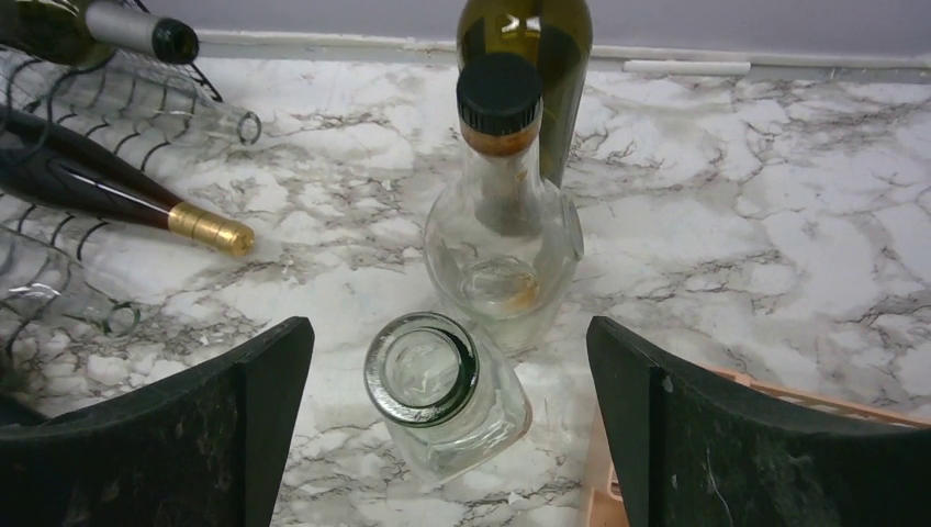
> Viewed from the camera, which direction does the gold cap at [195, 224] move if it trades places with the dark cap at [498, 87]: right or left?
right
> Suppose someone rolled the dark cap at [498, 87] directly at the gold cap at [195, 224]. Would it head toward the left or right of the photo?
left
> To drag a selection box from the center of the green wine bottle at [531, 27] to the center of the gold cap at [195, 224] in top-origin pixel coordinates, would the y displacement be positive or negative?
positive
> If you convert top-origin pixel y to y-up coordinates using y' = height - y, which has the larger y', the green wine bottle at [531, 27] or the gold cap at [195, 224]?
the green wine bottle
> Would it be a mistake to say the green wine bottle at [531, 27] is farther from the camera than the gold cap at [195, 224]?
yes
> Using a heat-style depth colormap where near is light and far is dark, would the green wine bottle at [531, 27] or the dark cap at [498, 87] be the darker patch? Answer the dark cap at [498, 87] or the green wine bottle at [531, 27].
the green wine bottle
